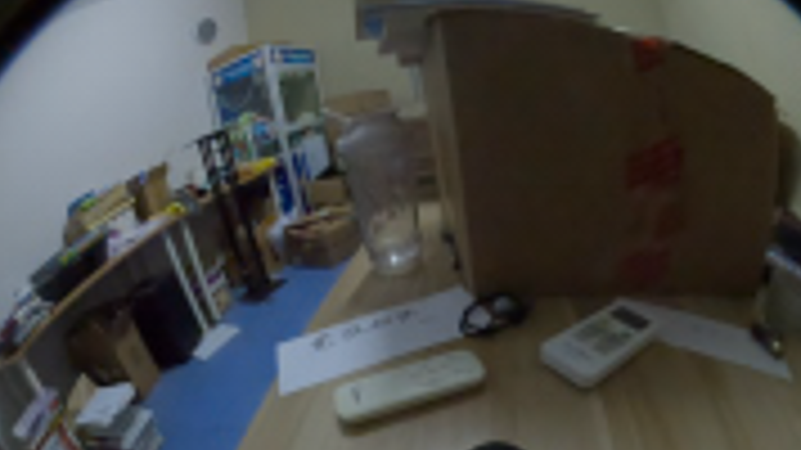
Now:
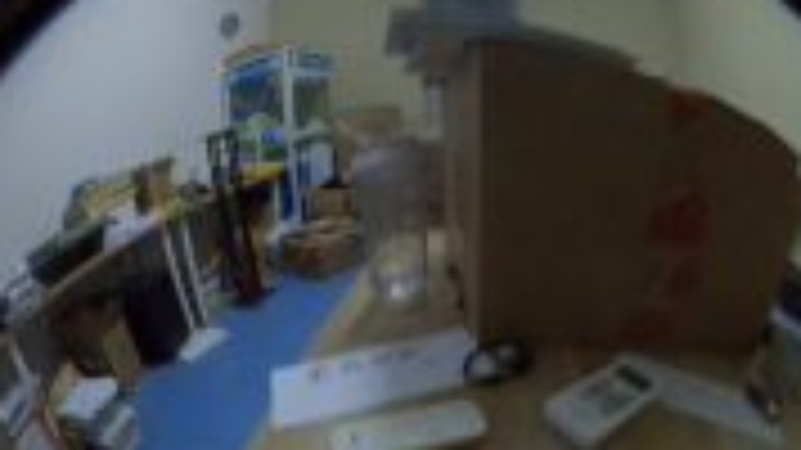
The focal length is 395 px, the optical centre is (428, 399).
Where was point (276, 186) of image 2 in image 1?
[274, 181]
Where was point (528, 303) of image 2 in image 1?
[519, 255]
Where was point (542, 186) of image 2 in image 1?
[518, 140]
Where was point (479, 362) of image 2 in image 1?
[475, 315]
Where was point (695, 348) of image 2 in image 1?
[694, 290]
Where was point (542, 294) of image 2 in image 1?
[532, 245]
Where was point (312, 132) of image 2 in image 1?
[304, 124]
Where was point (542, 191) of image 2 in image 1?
[518, 144]
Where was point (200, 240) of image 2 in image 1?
[203, 241]
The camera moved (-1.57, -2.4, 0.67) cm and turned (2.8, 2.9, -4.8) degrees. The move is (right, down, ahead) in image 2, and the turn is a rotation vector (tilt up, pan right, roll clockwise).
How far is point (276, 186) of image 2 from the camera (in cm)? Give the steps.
Same point in image 1: (274, 181)
Lens distortion: too large to triangulate
Estimated depth ≈ 250.9 cm
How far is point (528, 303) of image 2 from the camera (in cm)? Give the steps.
Same point in image 1: (519, 255)
Lens distortion: too large to triangulate
Estimated depth ≈ 37.1 cm
